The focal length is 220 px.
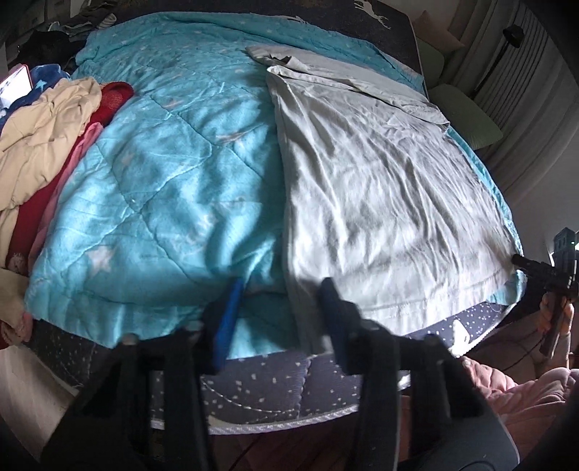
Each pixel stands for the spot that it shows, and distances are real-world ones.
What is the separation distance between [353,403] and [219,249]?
0.140 m

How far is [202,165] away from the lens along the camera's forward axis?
17.3 centimetres

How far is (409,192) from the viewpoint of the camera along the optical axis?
0.657 ft

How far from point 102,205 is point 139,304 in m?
0.101

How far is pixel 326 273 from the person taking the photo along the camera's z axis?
0.137m

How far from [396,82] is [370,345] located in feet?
2.044

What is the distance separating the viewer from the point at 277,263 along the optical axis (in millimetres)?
141

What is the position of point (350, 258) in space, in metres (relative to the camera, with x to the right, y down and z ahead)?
(0.049, 0.021, 0.149)

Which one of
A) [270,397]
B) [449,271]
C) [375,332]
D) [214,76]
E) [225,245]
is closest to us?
[375,332]

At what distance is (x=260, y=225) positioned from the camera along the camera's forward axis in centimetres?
15.2

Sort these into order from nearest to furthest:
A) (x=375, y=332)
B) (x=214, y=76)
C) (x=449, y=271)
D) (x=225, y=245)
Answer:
(x=375, y=332) < (x=225, y=245) < (x=449, y=271) < (x=214, y=76)

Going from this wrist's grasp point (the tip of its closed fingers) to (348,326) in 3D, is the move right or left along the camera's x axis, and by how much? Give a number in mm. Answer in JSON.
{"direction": "right", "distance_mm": 27}

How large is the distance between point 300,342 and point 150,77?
0.509 meters

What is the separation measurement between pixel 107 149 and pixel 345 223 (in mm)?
260

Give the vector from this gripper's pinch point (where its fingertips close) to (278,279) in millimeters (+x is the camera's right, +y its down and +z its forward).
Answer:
(-1, -3, 6)

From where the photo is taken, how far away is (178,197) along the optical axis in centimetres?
15.5

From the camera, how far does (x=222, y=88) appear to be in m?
0.249

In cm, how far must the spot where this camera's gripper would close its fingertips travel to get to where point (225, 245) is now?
4.4

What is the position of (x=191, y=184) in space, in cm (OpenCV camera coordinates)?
(-6.9, -3.4, 16.2)

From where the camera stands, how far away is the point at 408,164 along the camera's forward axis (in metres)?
0.223

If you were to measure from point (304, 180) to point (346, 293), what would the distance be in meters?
0.087

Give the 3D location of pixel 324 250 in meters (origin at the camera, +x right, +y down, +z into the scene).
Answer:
(0.029, 0.014, 0.145)

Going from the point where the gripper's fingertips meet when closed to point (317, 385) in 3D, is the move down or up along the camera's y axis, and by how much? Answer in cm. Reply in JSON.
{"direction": "down", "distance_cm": 6.4}

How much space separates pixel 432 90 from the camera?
0.952 meters

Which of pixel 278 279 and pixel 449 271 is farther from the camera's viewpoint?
pixel 449 271

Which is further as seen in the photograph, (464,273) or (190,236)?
(464,273)
